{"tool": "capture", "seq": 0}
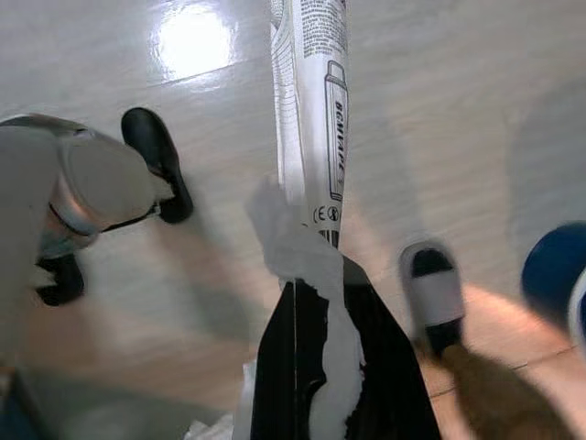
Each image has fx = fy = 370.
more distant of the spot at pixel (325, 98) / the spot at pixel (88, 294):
the spot at pixel (88, 294)
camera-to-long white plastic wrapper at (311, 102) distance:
13.3 cm
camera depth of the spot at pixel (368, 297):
7.8 cm
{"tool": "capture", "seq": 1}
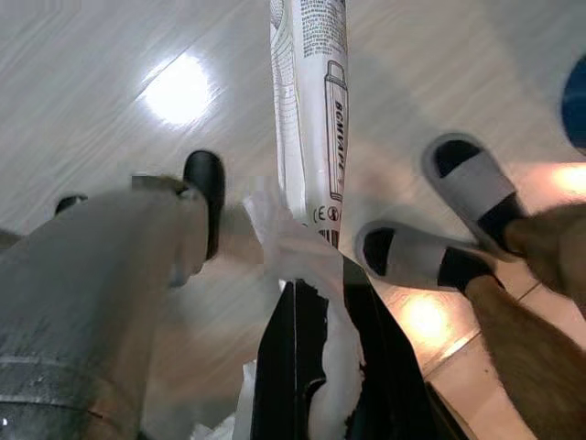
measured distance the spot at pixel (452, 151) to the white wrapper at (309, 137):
53.8 cm
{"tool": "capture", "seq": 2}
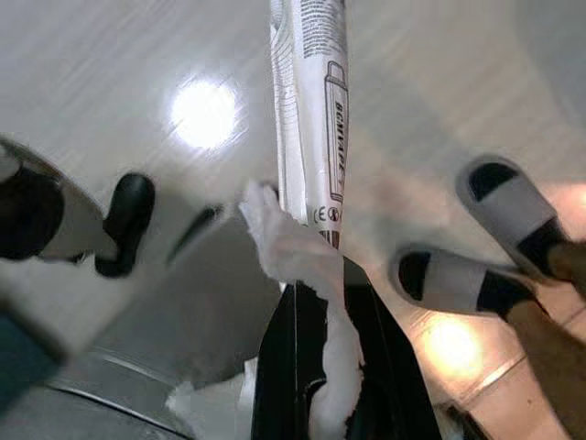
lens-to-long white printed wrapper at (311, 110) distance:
12.0 cm
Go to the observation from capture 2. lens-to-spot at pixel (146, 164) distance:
63.8 cm
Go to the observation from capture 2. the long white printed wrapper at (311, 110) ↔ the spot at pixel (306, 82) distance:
1.1 cm
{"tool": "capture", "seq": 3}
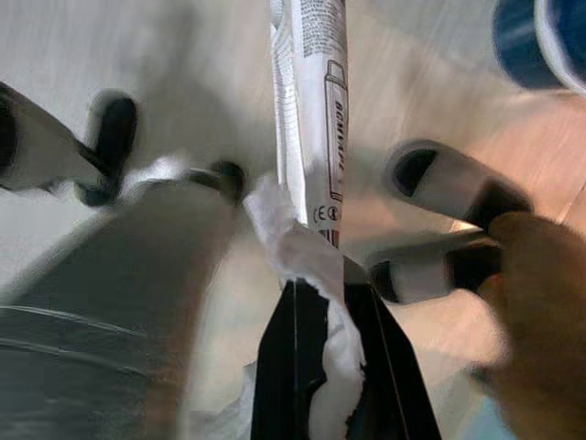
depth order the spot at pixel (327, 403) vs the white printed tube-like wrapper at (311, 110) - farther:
the white printed tube-like wrapper at (311, 110)
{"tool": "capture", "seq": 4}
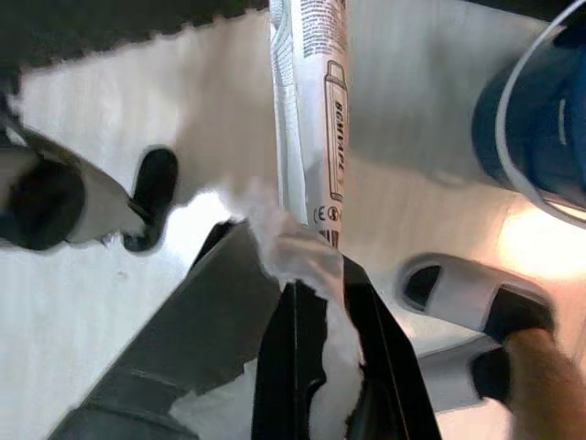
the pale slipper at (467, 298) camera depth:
59.8 cm
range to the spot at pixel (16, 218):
31.4 cm
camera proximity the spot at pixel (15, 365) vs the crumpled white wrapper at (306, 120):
the crumpled white wrapper at (306, 120)
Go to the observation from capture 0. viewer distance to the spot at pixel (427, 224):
63.9 cm
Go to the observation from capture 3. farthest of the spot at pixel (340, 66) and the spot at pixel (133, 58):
the spot at pixel (133, 58)
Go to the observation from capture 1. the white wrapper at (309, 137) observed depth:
12.7 cm
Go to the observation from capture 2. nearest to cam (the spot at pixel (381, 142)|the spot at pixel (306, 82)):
the spot at pixel (306, 82)
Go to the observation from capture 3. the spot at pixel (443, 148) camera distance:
60.0 cm
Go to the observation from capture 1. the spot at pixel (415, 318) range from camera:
67.2 cm
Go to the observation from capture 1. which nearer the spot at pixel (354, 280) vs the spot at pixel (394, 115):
the spot at pixel (354, 280)
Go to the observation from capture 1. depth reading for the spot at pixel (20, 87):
60.7 cm
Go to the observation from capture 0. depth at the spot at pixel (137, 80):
58.2 cm
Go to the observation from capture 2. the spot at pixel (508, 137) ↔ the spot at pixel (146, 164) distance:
60.3 cm
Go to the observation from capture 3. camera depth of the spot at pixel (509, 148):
60.5 cm
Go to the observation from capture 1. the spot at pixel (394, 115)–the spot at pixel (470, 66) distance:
14.5 cm
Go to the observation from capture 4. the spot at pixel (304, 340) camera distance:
7.2 cm
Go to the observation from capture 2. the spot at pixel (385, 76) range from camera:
59.1 cm
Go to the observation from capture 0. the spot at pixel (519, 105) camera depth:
60.7 cm
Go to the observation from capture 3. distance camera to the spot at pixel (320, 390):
6.4 cm
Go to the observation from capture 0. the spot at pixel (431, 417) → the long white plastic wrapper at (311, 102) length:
10.4 cm
